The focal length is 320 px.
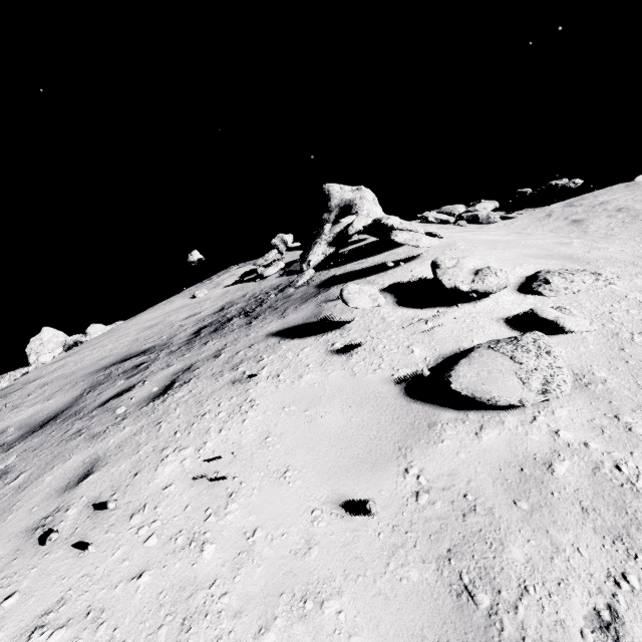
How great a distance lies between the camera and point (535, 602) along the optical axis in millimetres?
1292

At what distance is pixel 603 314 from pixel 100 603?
14.9 feet

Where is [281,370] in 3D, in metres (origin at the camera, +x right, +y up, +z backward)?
(-0.43, -0.53, -3.46)

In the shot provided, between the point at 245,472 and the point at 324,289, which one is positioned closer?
the point at 245,472

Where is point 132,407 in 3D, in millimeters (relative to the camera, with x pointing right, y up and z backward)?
(-2248, -1037, -3836)

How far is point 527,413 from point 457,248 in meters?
4.33

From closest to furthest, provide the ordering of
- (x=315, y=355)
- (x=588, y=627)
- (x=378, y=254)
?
(x=588, y=627) < (x=315, y=355) < (x=378, y=254)

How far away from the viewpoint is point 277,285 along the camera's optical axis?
27.8 ft

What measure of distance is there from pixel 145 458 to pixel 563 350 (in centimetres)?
372

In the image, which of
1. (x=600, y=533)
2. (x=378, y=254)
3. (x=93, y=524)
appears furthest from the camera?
(x=378, y=254)

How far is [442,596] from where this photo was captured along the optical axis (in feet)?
4.52

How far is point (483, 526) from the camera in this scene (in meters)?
1.63

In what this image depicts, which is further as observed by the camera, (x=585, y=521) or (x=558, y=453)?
(x=558, y=453)

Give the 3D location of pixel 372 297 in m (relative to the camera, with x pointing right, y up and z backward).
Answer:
(0.58, 0.27, -3.62)

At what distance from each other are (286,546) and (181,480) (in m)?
1.06

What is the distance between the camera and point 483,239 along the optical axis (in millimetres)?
6980

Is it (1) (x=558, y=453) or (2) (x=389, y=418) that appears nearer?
(1) (x=558, y=453)

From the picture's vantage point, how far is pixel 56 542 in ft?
7.00

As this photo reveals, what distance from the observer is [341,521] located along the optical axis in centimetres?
183

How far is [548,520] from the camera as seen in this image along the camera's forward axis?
159 cm

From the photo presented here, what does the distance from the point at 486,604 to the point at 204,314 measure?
7985 mm

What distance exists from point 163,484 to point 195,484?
269 millimetres

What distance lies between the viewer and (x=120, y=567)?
72.8 inches
